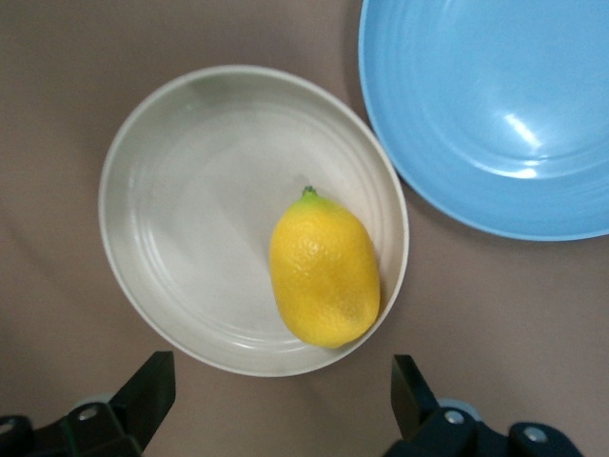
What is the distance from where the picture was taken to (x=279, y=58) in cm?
21.4

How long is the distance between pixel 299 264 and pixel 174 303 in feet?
0.398

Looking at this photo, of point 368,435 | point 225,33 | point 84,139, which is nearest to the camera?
point 225,33

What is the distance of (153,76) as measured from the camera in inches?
9.06

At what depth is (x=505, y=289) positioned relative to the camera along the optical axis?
228mm

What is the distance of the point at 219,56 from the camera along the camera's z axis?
0.722ft

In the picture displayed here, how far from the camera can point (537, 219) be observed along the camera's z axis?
7.78 inches

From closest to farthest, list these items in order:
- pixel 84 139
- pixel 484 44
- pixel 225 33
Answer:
pixel 484 44, pixel 225 33, pixel 84 139

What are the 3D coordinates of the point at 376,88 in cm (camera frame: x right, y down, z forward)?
(3.6, -7.6, 19.3)

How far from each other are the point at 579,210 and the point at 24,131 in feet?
1.160

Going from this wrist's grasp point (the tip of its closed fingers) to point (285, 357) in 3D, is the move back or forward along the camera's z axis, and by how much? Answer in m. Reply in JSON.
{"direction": "forward", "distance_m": 0.088}

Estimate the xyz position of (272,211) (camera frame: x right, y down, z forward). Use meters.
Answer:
(-0.022, -0.013, 0.238)

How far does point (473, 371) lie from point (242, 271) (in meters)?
0.171

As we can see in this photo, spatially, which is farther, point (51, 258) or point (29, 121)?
point (51, 258)

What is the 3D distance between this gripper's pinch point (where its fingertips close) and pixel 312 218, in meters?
0.077

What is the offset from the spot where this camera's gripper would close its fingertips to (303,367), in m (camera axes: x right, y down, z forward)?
(0.007, 0.028, 0.080)

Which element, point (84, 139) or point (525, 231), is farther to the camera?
point (84, 139)

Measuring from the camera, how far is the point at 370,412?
0.272m

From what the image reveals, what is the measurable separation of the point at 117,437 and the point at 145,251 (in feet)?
0.592

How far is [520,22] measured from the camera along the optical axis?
18.4cm

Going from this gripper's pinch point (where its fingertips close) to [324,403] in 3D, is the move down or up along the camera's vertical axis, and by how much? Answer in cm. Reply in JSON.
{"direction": "down", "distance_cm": 6.6}

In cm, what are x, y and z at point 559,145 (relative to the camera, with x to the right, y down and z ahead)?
(13.5, -4.7, 19.6)

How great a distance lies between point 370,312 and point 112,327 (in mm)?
214

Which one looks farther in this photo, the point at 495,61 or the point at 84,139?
the point at 84,139

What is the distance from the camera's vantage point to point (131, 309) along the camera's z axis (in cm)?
28.5

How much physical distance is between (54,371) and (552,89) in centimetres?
42.0

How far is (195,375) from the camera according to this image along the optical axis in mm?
292
